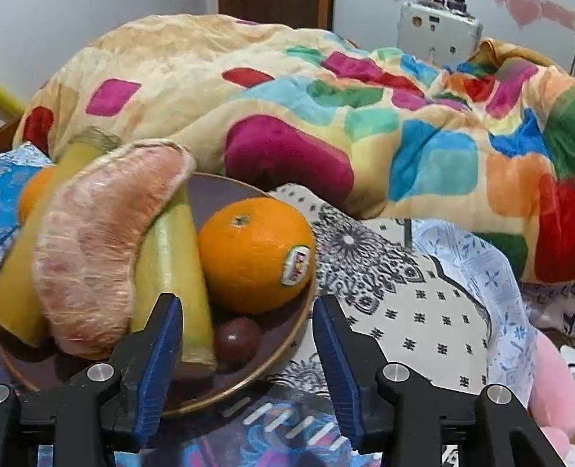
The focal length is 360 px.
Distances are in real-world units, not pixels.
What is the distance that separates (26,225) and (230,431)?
0.137 m

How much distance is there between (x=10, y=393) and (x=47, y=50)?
5.419 feet

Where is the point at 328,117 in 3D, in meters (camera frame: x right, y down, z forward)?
(0.059, -0.158, 0.473)

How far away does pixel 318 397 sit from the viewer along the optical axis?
0.155 metres

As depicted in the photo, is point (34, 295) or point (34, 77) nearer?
point (34, 295)

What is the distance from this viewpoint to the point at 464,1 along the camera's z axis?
49.09 inches

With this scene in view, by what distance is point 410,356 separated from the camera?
16.9cm

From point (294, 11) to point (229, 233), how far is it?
256.2cm

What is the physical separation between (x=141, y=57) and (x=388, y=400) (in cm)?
69.1

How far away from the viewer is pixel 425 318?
18.6cm

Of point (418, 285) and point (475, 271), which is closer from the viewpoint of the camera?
point (418, 285)

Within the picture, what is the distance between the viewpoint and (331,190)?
0.389 meters

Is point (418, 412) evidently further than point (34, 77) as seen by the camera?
No

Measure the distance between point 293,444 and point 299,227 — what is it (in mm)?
100

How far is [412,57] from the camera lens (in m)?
0.843

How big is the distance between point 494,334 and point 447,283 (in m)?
0.144

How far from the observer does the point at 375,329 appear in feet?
0.600

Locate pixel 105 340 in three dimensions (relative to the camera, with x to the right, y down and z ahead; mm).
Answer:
(-70, 43, 123)

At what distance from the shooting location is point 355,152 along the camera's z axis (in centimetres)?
42.7

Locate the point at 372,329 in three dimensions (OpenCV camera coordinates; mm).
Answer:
(46, 51, 183)

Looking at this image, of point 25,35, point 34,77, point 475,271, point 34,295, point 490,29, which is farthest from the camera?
point 490,29

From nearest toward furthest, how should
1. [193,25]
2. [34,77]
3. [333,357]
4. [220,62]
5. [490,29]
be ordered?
[333,357]
[220,62]
[193,25]
[34,77]
[490,29]

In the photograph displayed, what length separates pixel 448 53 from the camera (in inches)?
50.84
